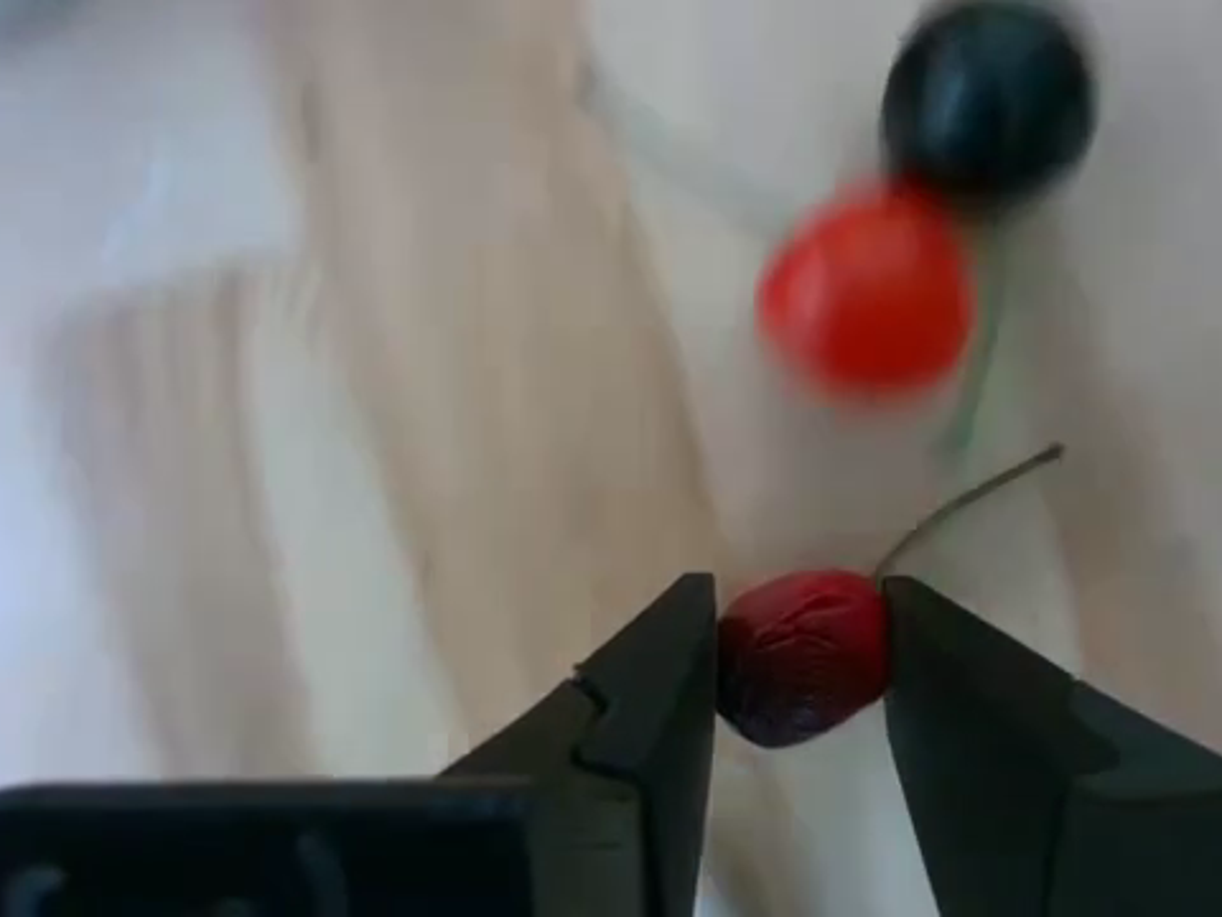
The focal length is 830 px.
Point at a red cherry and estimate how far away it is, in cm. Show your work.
Pixel: (861, 291)
Opposite edges: (803, 372), (950, 224)
Apparent size = √((950 - 803)² + (372 - 224)²) = 209 px
True size ≈ 2.5 cm
Distance = focal length · true size / apparent size = 830 · 2.5 / 209 = 9.9 cm
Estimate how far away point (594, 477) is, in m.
0.114
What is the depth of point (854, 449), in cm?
11.4
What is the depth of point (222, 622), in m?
0.115
